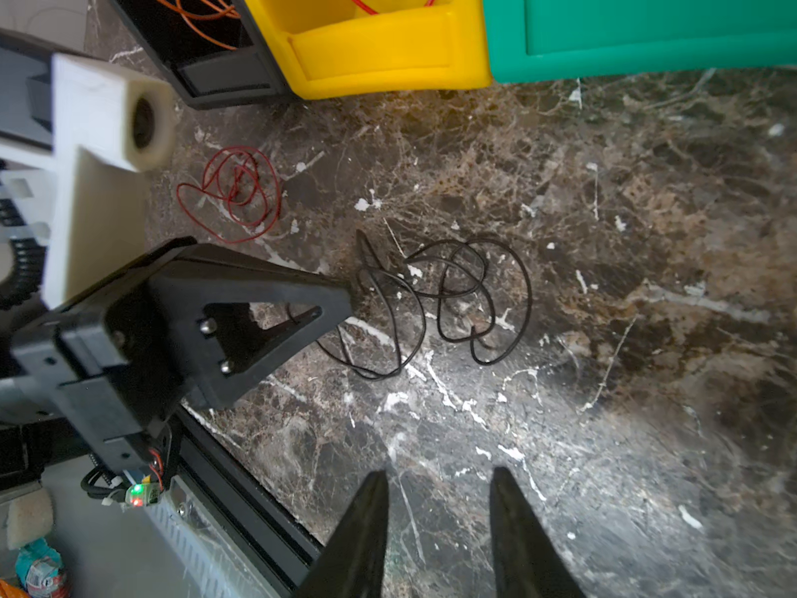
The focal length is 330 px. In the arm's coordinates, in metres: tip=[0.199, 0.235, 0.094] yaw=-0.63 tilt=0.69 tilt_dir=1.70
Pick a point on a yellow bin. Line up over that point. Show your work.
Yellow bin: pixel (375, 51)
Spot straight below the gripper: (517, 405)
Offset right in the picture ≈ -0.053 m
Offset up in the picture ≈ 0.158 m
Picture right, in the arm's axes = (cos(yaw), sin(yaw)) = (cos(-0.63), sin(-0.63)) = (0.808, -0.589)
Picture up, in the arm's axes = (-sin(yaw), cos(yaw)) = (0.589, 0.808)
Move = offset right · picture right + offset up · picture up = -0.053 · (0.808, -0.589) + 0.158 · (0.589, 0.808) = (0.050, 0.159) m
Target = tip + move = (0.199, 0.235) + (0.050, 0.159) = (0.249, 0.394) m
Length of the move = √(0.050² + 0.159²) = 0.167 m
Lined up already (within 0.02 m)? 0.167 ≥ 0.02, so no
